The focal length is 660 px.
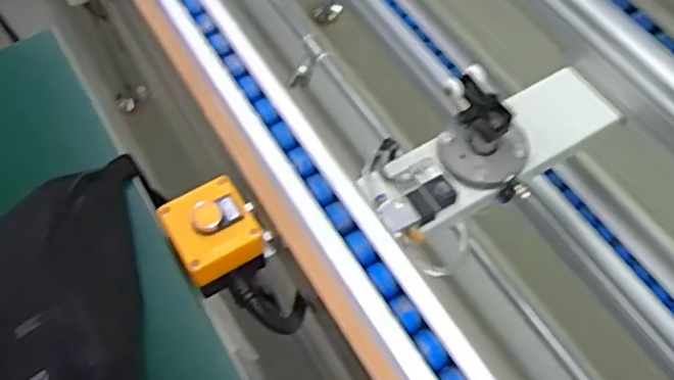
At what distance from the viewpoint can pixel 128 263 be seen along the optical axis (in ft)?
1.90

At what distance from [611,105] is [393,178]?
0.29 m

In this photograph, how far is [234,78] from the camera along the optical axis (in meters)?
0.72

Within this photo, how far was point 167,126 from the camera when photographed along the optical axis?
5.512ft

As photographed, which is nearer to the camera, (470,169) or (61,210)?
(61,210)

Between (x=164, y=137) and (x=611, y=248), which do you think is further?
(x=164, y=137)

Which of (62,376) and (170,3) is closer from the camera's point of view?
(62,376)

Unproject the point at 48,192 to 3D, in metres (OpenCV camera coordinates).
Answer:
(-0.259, 0.002, 0.592)

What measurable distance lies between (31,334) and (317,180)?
11.38 inches

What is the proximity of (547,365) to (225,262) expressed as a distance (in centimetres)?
64.3

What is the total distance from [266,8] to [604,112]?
93.3 cm

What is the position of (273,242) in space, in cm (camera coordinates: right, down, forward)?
(-6.2, 5.1, 64.3)

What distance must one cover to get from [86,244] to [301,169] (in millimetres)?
216

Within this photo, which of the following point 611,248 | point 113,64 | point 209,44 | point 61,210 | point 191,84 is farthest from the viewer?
point 113,64

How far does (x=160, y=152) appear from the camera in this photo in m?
1.72

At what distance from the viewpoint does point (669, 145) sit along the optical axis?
2.525 ft

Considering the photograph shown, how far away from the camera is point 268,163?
0.65 meters

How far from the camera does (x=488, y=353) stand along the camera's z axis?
107.1 centimetres

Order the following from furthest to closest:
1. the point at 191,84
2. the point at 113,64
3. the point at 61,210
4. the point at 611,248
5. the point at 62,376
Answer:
1. the point at 113,64
2. the point at 611,248
3. the point at 191,84
4. the point at 61,210
5. the point at 62,376

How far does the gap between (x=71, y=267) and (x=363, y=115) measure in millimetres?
855

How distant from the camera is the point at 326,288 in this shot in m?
0.61

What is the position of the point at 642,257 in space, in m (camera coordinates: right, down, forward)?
(0.486, 0.108, 1.048)

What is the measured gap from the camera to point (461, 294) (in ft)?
3.58
